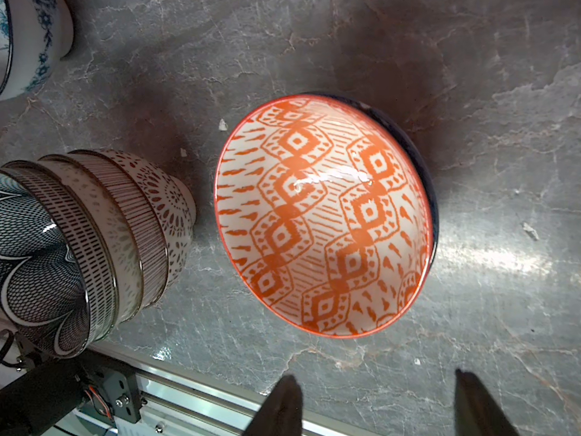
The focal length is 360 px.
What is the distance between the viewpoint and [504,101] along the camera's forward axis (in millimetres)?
174

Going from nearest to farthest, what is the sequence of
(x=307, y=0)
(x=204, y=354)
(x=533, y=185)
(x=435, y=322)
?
1. (x=533, y=185)
2. (x=307, y=0)
3. (x=435, y=322)
4. (x=204, y=354)

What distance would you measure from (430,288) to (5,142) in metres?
0.444

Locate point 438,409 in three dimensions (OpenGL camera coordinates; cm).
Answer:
(11.2, -13.4, -26.6)

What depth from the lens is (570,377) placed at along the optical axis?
20.4cm

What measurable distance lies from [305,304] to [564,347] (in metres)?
0.161

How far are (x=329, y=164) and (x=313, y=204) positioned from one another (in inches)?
1.08

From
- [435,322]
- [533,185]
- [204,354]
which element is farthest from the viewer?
[204,354]

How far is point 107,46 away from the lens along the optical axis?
1.048ft

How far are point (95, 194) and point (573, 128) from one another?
10.62 inches

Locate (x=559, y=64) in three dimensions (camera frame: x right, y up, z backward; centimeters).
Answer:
(13.4, 7.2, -15.5)

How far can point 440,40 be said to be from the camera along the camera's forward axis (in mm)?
183

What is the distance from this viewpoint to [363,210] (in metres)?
0.218

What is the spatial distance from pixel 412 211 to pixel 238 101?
150mm

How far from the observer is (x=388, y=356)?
0.275 metres

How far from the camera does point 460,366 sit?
244 mm

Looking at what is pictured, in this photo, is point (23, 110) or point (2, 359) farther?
point (2, 359)

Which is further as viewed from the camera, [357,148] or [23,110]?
[23,110]

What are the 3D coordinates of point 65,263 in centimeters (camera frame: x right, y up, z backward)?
(-15.6, -2.9, -31.1)

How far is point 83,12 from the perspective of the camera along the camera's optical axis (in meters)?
0.320

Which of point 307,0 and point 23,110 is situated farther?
point 23,110

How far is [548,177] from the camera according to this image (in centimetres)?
17.5

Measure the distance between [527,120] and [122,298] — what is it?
0.253 metres
